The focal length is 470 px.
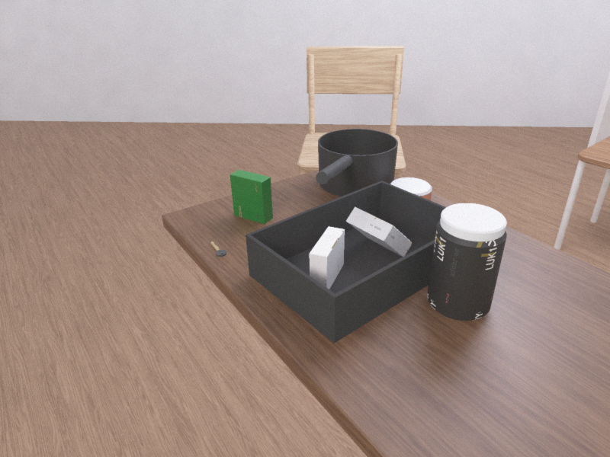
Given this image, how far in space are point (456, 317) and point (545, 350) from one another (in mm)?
113

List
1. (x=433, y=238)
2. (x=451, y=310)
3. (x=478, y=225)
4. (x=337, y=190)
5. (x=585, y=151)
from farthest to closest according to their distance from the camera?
(x=585, y=151) → (x=337, y=190) → (x=433, y=238) → (x=451, y=310) → (x=478, y=225)

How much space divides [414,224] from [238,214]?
33.4 centimetres

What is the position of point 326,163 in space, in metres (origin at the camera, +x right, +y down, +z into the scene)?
(0.045, -0.135, 0.973)

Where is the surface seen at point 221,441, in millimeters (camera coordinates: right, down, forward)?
(-237, 604, 1331)

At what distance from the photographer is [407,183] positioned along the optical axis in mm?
951

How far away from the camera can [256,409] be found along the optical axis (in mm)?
1424

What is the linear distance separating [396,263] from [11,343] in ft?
5.35

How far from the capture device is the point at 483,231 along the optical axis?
572mm

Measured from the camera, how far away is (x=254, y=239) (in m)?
0.70

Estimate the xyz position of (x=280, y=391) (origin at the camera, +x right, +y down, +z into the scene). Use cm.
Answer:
(-7.6, 51.6, 148.0)

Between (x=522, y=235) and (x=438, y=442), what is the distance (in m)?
0.48

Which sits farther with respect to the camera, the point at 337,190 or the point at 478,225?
the point at 337,190

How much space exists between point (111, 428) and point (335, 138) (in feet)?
3.48

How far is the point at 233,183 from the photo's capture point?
34.74 inches

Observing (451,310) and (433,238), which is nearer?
(451,310)

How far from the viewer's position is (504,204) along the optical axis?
256.1 cm

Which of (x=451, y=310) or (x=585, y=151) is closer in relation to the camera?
(x=451, y=310)

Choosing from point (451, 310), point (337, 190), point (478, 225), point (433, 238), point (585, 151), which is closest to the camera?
point (478, 225)

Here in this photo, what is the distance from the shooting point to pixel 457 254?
0.59 meters

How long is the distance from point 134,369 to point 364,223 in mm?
1159

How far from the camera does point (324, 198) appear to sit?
98.0 cm

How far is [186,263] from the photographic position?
6.944ft
